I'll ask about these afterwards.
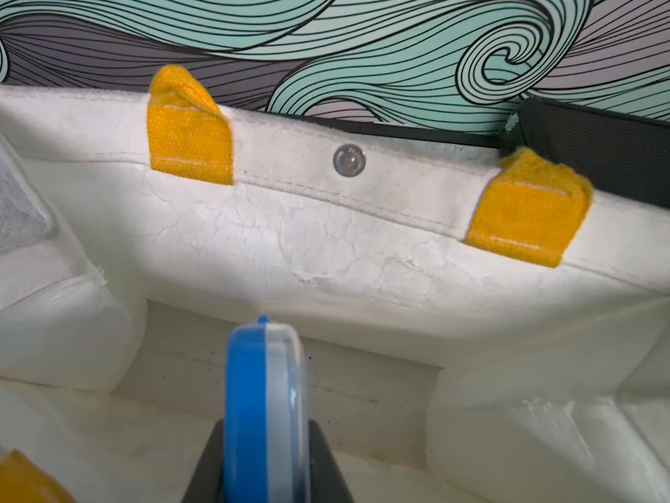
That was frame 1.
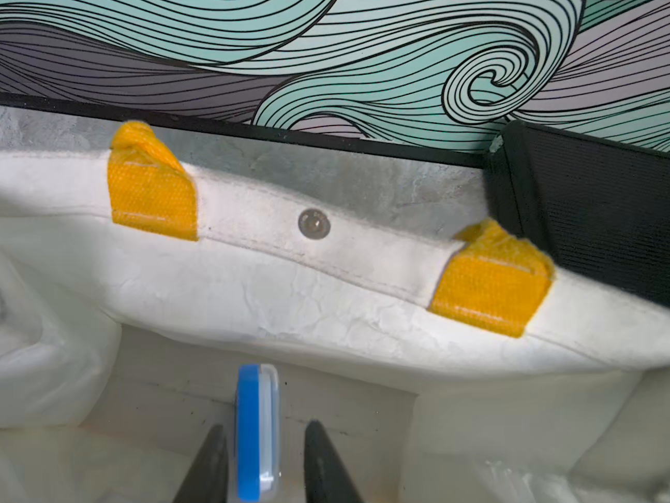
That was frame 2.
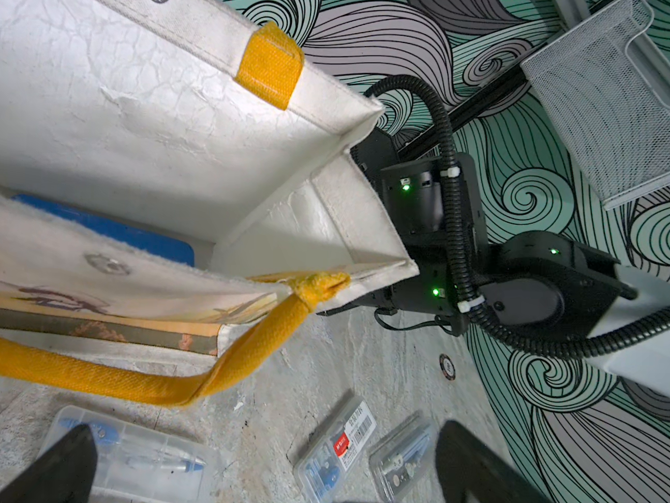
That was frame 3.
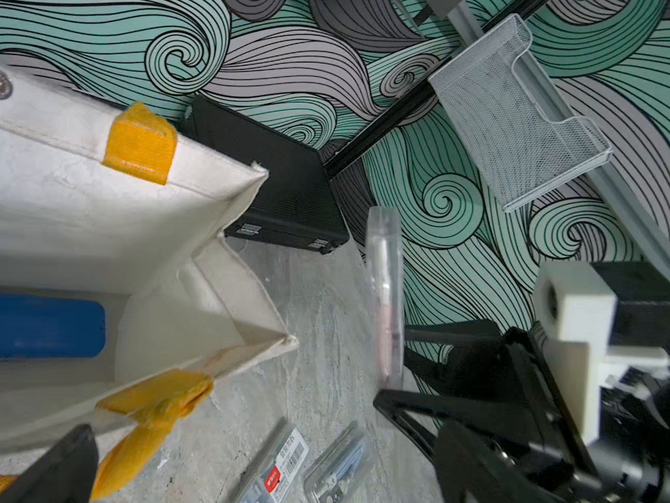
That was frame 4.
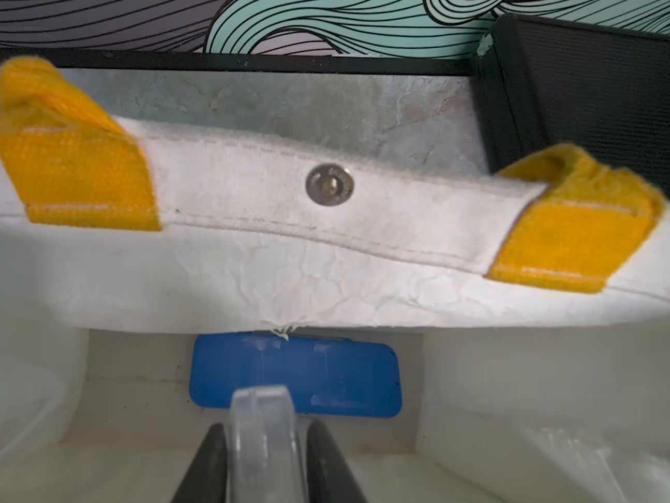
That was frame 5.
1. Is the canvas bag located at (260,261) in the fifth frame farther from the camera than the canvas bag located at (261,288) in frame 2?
no
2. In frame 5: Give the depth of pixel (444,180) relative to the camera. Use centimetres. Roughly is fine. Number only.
10
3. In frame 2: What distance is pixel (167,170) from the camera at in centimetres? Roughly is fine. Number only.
13
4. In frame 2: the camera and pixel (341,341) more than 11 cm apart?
yes
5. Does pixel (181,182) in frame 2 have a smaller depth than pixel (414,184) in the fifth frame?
no
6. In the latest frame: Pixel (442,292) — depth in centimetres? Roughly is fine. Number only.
12
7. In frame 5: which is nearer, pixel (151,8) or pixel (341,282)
pixel (341,282)
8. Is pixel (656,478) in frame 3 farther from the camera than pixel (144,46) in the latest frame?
yes
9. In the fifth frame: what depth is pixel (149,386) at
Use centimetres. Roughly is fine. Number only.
23
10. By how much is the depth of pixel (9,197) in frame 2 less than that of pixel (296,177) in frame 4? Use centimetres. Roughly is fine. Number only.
49
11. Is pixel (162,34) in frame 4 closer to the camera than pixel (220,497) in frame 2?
no
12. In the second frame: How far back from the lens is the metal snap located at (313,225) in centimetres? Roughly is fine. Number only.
14
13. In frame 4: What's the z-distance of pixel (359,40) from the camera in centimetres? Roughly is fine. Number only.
60
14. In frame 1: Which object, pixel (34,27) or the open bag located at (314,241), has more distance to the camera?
pixel (34,27)
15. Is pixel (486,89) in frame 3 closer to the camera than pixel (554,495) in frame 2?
no
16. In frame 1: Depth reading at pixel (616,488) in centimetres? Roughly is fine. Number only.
16
